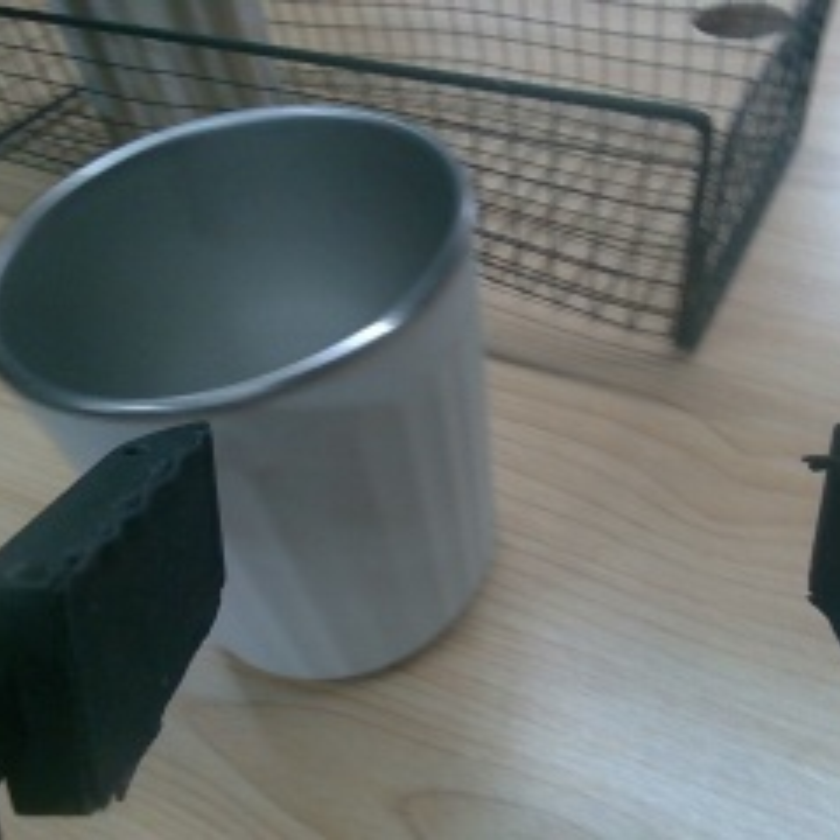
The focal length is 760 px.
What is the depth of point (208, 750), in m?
0.172
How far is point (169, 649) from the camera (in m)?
0.078
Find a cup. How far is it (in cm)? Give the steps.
Location: (225, 285)
Opposite edges: (128, 148), (481, 579)
Apparent span = √((481 - 128)² + (579 - 148)²) = 557 px
True span ≈ 12.0 cm
Distance from the camera = focal length · true span / apparent span = 760 · 12.0 / 557 = 16.4 cm
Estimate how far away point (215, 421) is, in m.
0.106
